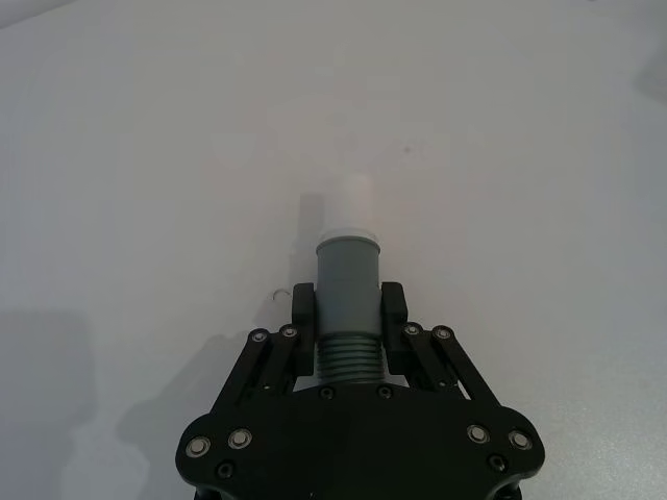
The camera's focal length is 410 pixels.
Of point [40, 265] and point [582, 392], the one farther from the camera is point [40, 265].
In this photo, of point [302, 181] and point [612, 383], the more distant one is point [302, 181].
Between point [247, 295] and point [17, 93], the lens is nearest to point [247, 295].
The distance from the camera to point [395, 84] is 227 mm.
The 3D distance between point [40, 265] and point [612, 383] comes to 260 mm.
